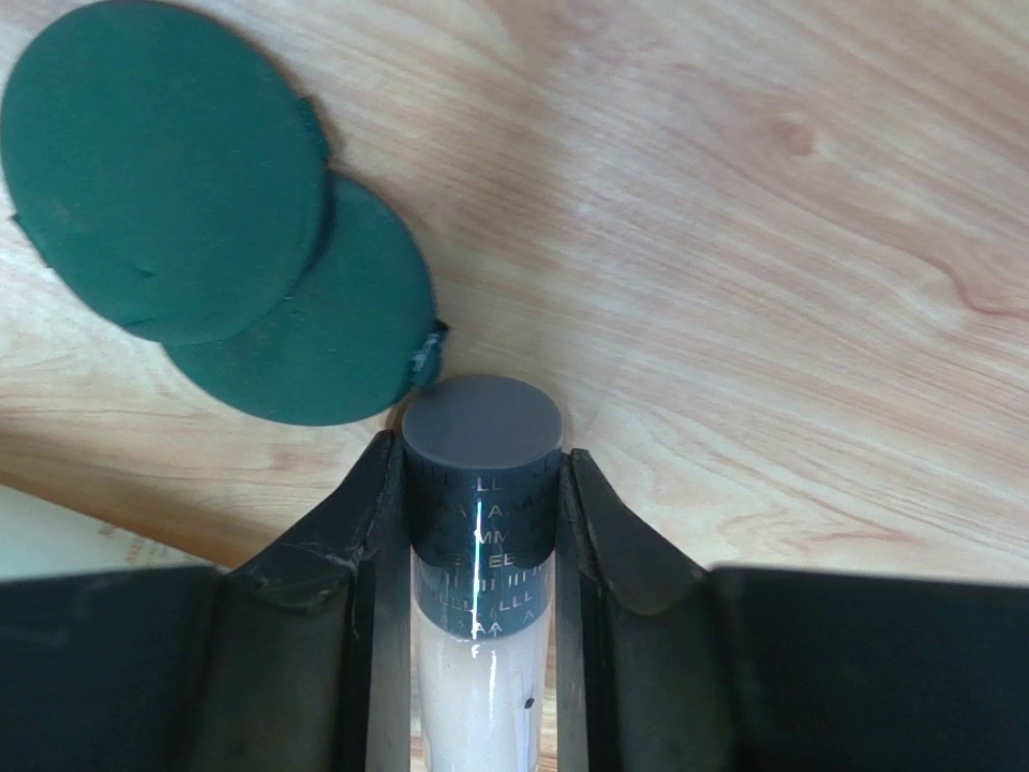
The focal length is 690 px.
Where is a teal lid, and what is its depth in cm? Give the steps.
Position in the image: (163, 146)
Opposite edges: (51, 266), (272, 66)
Apparent span = √((272 − 51)² + (266 − 66)²) = 298 px
True span ≈ 5.0 cm
Distance = focal length × true span ÷ apparent span = 690 × 5.0 ÷ 298 = 11.6 cm
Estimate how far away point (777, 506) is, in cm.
17.2
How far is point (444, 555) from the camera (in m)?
0.089
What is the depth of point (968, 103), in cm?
12.3
